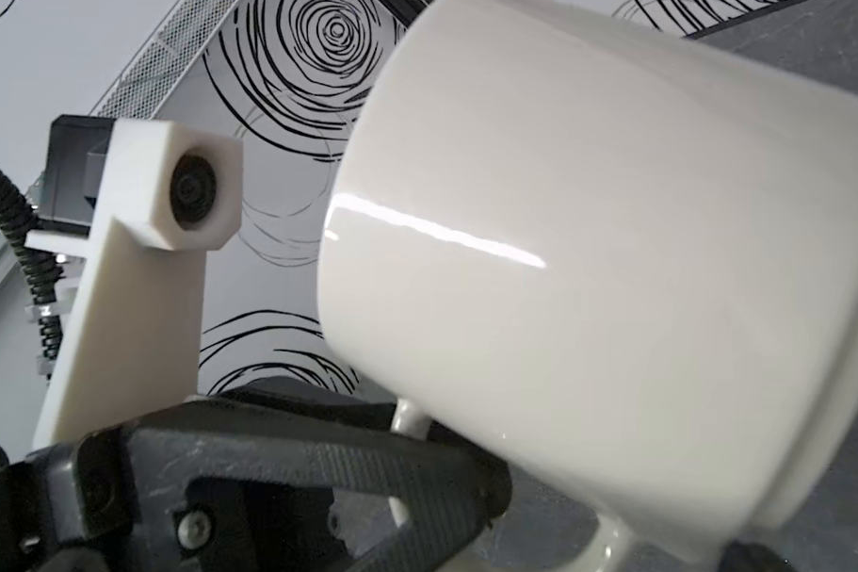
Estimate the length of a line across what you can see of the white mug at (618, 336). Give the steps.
True span ≈ 8.1 cm
Edge pixels: (324, 239), (853, 415)
Span in pixels = √((853 − 324)² + (415 − 239)²) = 558 px
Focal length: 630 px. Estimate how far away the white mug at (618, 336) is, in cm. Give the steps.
Distance = focal length × true span ÷ span in pixels = 630 × 8.1 ÷ 558 = 9.1 cm
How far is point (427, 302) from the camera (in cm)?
10.3
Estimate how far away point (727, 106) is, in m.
0.096
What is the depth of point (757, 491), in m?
0.086
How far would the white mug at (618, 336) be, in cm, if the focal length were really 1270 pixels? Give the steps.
Distance = focal length × true span ÷ span in pixels = 1270 × 8.1 ÷ 558 = 18.4 cm
